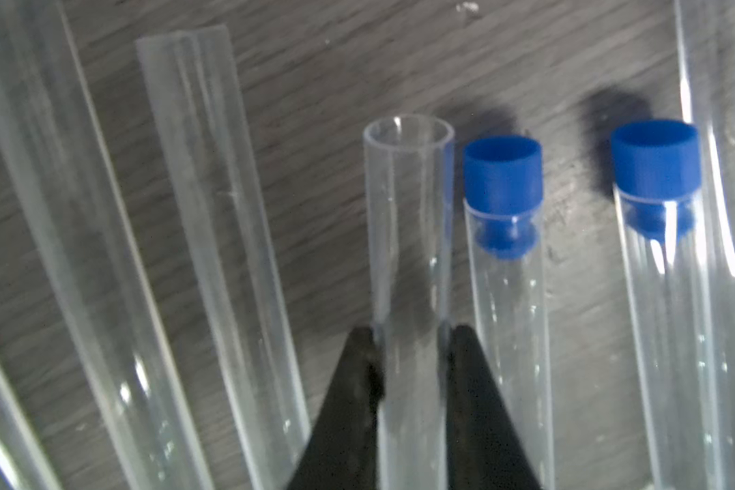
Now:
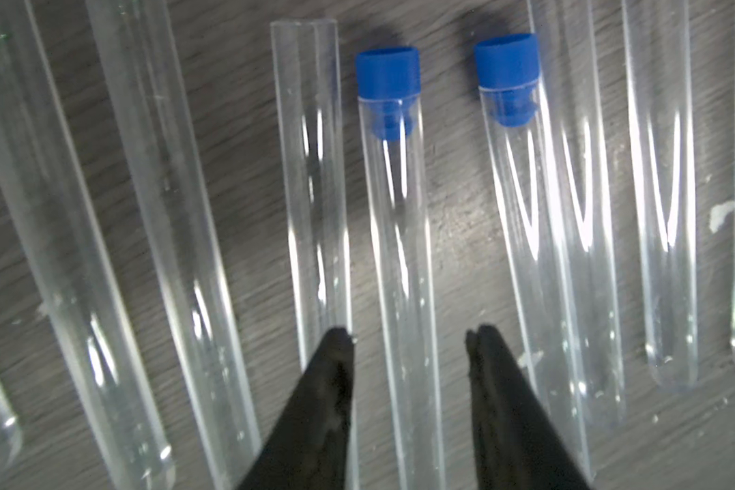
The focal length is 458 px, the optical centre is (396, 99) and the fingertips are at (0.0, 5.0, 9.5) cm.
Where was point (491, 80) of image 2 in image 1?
[632, 185]
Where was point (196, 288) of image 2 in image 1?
[270, 400]
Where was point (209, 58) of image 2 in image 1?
[288, 149]
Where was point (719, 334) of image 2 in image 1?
out of view
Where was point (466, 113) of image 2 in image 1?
[594, 210]
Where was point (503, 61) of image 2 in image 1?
[650, 166]
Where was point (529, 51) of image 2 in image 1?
[686, 158]
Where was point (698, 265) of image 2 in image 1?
out of view
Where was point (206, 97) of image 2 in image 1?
[283, 194]
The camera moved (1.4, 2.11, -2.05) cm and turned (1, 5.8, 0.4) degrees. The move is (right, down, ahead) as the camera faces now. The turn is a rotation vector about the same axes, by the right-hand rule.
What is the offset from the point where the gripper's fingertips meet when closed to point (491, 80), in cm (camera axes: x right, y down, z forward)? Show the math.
Match in image 1: (632, 185)
Lens distortion: small
Corrected for the turn = (632, 185) rotated by (-1, -5.8, -0.4) degrees = (577, 188)
Parallax in y = 188 - 80 = 108 px
Pixels from centre = 188 - 99 = 89 px
Depth = (focal length * move down - pixels from centre * move ahead) / parallax = (458 * 2.11 - 89 * (-2.05)) / 108 = (966.38 - (-182.45)) / 108 = 1148.83 / 108 = 10.6 cm
Right of the camera = (x - centre x) * depth / focal length = (491 - 396) * 10.6 / 458 = 2.2 cm
Down from the camera = (y - centre y) * depth / focal length = (80 - 99) * 10.6 / 458 = -0.4 cm
Offset = (right, down, depth) - fingertips = (2.2, -0.4, 10.6) - (0.0, 5.0, 9.5) = (2.2, -5.4, 1.1) cm
Would closing now pinch that exact spot? no
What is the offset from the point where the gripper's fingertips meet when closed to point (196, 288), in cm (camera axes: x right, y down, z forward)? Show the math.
Match in image 1: (270, 400)
Lens distortion: small
Corrected for the turn = (270, 400) rotated by (-1, -5.8, -0.4) degrees = (219, 423)
Parallax in y = 423 - 288 = 135 px
Pixels from centre = 423 - 99 = 324 px
Depth = (focal length * move down - pixels from centre * move ahead) / parallax = (458 * 2.11 - 324 * (-2.05)) / 135 = (966.38 - (-664.2)) / 135 = 1630.58 / 135 = 12.1 cm
Right of the camera ≈ -5.3 cm
Down from the camera ≈ 4.7 cm
Offset = (right, down, depth) - fingertips = (-5.3, 4.7, 12.1) - (0.0, 5.0, 9.5) = (-5.3, -0.3, 2.6) cm
Would closing now pinch that exact spot? no
